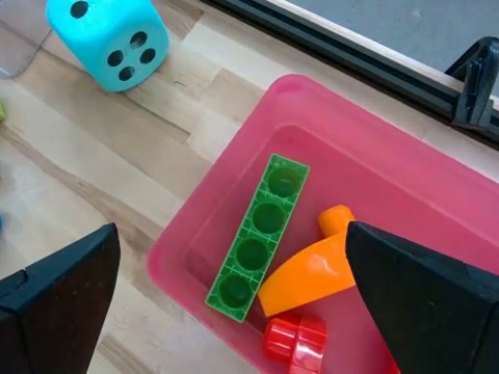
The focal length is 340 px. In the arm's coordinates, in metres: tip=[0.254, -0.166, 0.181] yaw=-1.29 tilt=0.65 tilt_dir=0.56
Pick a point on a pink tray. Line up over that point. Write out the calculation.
Pink tray: pixel (411, 191)
Spot straight below the gripper: (265, 261)
Offset right in the picture ≈ 0.123 m
Offset up in the picture ≈ 0.058 m
Picture right, in the arm's axes = (cos(yaw), sin(yaw)) = (cos(-1.29), sin(-1.29)) = (0.277, -0.961)
Picture up, in the arm's axes = (-sin(yaw), cos(yaw)) = (0.961, 0.277)
Move = offset right × picture right + offset up × picture up = 0.123 × (0.277, -0.961) + 0.058 × (0.961, 0.277) = (0.090, -0.102) m
Goal = tip + move = (0.254, -0.166) + (0.090, -0.102) = (0.344, -0.268) m
Distance to move = √(0.090² + (-0.102)²) = 0.136 m
Lined up already (within 0.02 m)? 0.136 ≥ 0.02, so no
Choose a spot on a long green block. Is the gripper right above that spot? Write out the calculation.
Long green block: pixel (239, 278)
Spot straight below the gripper: (265, 261)
Offset right in the picture ≈ -0.019 m
Offset up in the picture ≈ -0.012 m
Picture right, in the arm's axes = (cos(yaw), sin(yaw)) = (cos(-1.29), sin(-1.29)) = (0.277, -0.961)
Picture up, in the arm's axes = (-sin(yaw), cos(yaw)) = (0.961, 0.277)
Move = offset right × picture right + offset up × picture up = -0.019 × (0.277, -0.961) + (-0.012) × (0.961, 0.277) = (-0.017, 0.015) m
Goal = tip + move = (0.254, -0.166) + (-0.017, 0.015) = (0.237, -0.151) m
Distance to move = √((-0.017)² + 0.015²) = 0.023 m
Lined up (within 0.02 m)? 0.023 ≥ 0.02, so no
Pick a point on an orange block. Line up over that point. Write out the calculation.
Orange block: pixel (313, 275)
Spot straight below the gripper: (265, 261)
Offset right in the picture ≈ 0.035 m
Offset up in the picture ≈ -0.010 m
Picture right, in the arm's axes = (cos(yaw), sin(yaw)) = (cos(-1.29), sin(-1.29)) = (0.277, -0.961)
Picture up, in the arm's axes = (-sin(yaw), cos(yaw)) = (0.961, 0.277)
Move = offset right × picture right + offset up × picture up = 0.035 × (0.277, -0.961) + (-0.010) × (0.961, 0.277) = (0.000, -0.036) m
Goal = tip + move = (0.254, -0.166) + (0.000, -0.036) = (0.254, -0.202) m
Distance to move = √(0.000² + (-0.036)²) = 0.036 m
Lined up already (within 0.02 m)? 0.036 ≥ 0.02, so no
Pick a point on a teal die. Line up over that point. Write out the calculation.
Teal die: pixel (110, 30)
Spot straight below the gripper: (265, 261)
Offset right in the picture ≈ -0.114 m
Offset up in the picture ≈ 0.182 m
Picture right, in the arm's axes = (cos(yaw), sin(yaw)) = (cos(-1.29), sin(-1.29)) = (0.277, -0.961)
Picture up, in the arm's axes = (-sin(yaw), cos(yaw)) = (0.961, 0.277)
Move = offset right × picture right + offset up × picture up = -0.114 × (0.277, -0.961) + 0.182 × (0.961, 0.277) = (0.143, 0.160) m
Goal = tip + move = (0.254, -0.166) + (0.143, 0.160) = (0.397, -0.006) m
Distance to move = √(0.143² + 0.160²) = 0.215 m
Lined up already (within 0.02 m)? 0.215 ≥ 0.02, so no
